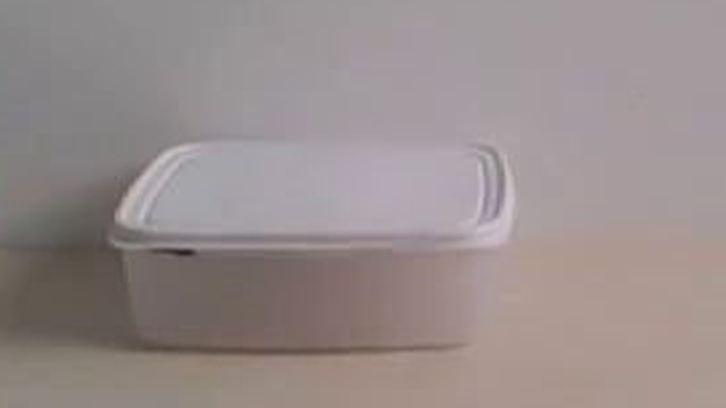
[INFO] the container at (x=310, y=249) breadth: 7.0 in
